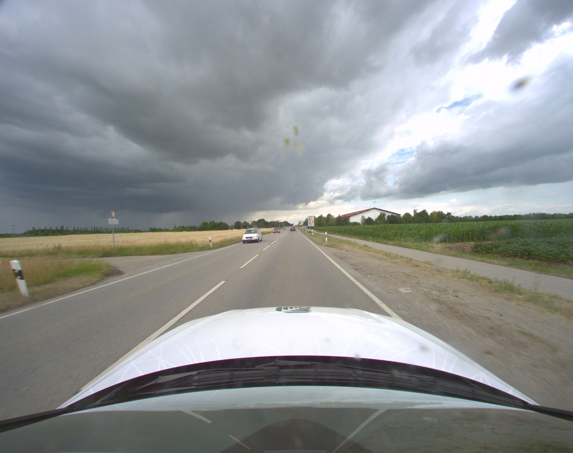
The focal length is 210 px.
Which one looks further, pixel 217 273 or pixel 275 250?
pixel 275 250

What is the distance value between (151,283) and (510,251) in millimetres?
13864

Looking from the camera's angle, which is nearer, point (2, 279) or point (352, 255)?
point (2, 279)

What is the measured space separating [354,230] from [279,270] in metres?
27.5

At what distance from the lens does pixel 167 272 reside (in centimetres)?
807

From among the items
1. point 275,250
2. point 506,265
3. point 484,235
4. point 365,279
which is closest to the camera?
point 365,279

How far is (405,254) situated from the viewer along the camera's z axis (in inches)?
449

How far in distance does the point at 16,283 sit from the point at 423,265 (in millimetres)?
12727

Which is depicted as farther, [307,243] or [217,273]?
[307,243]

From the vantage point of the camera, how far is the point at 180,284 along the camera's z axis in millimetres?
6117

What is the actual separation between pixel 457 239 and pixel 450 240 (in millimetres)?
758

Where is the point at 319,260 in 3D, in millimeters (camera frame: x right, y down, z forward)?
(1313, 1549, 9628)

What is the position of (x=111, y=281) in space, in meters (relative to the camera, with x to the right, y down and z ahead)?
(-5.84, 1.81, 7.01)

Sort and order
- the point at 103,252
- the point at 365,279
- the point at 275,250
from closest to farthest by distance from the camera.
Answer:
the point at 365,279 < the point at 275,250 < the point at 103,252

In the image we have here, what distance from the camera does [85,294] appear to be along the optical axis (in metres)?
5.52

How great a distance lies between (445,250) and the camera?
12714 mm

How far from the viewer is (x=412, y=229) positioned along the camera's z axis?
22.3 metres

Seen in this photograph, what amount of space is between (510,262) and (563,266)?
4.21ft

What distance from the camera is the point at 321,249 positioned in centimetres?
1424

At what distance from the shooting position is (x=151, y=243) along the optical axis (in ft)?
57.5

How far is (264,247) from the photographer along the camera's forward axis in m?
16.3

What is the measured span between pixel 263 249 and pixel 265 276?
7838 millimetres

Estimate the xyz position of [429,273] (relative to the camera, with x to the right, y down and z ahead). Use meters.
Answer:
(4.16, 1.42, 6.42)
